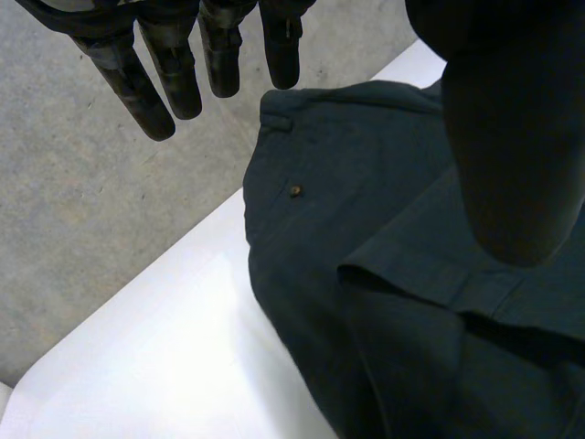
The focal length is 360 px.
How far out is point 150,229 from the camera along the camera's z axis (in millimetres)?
637

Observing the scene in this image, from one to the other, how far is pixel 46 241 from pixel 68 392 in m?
0.240

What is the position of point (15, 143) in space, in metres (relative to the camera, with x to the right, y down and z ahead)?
(-0.407, -0.116, 0.520)

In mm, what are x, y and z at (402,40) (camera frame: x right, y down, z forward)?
(245, -408, 800)

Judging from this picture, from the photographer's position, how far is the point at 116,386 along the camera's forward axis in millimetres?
428

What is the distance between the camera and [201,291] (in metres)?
0.509

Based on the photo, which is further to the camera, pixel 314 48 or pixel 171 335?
pixel 314 48

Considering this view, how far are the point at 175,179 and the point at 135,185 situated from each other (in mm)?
66

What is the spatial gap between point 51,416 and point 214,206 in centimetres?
39.1

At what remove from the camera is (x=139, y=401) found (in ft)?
1.302

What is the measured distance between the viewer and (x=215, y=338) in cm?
43.1

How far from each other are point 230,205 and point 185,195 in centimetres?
8.4

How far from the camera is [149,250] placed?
0.643 metres

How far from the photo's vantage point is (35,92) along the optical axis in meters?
0.518

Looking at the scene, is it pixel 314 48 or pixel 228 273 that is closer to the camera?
pixel 228 273

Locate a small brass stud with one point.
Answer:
(296,192)

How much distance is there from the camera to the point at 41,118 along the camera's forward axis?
1.733ft

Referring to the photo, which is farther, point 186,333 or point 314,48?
point 314,48
